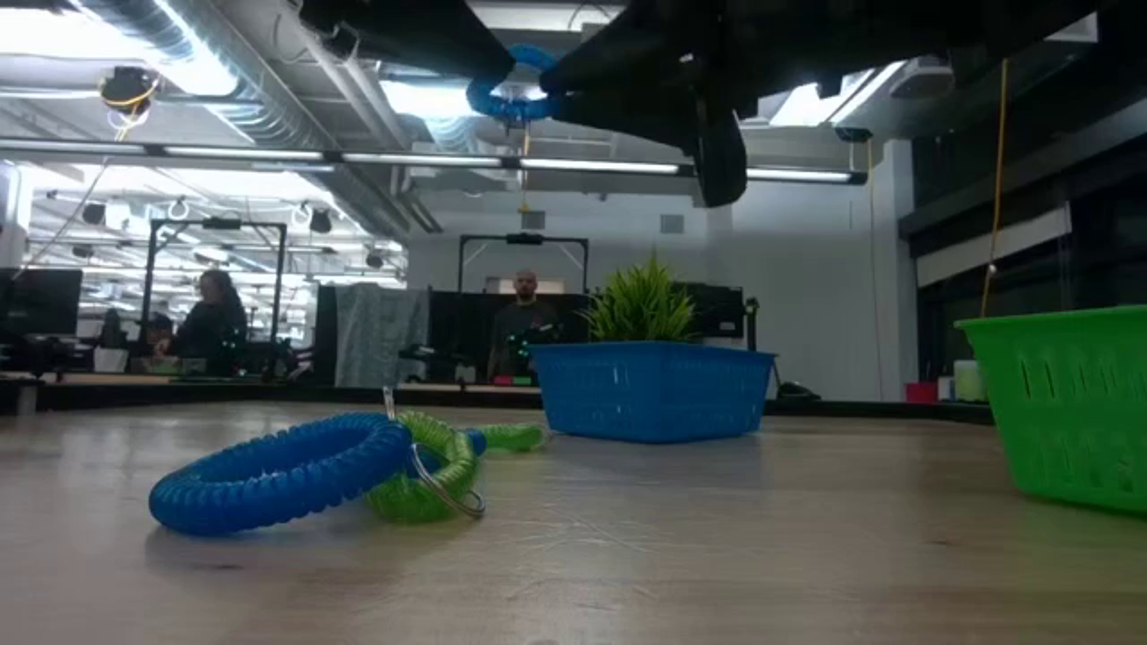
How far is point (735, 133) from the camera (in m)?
0.341
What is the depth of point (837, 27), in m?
0.262
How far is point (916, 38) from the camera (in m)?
0.271
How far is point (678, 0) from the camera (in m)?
0.259
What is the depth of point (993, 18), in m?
0.260
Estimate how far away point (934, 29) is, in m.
0.268
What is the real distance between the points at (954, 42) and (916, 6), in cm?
3.4
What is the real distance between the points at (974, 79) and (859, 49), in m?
0.061
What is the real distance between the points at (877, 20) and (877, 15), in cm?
0.2
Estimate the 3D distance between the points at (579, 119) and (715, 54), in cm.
7.7
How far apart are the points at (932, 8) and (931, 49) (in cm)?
2.4
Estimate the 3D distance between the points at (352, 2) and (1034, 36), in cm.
32.4
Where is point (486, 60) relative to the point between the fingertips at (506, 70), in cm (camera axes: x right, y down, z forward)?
-0.8, 0.1, -1.5
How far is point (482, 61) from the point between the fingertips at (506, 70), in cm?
1.9
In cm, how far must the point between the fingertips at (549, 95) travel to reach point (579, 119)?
2.0
